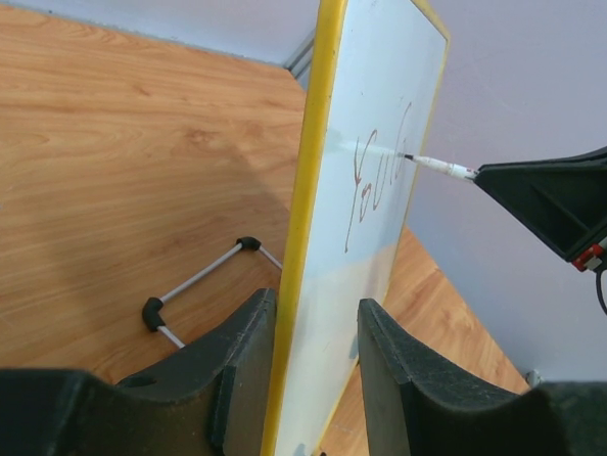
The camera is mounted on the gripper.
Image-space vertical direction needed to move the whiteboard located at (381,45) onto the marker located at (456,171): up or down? down
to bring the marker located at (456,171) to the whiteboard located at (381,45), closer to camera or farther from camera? closer
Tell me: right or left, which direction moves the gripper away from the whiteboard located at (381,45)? left
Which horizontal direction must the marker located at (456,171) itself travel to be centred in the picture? left
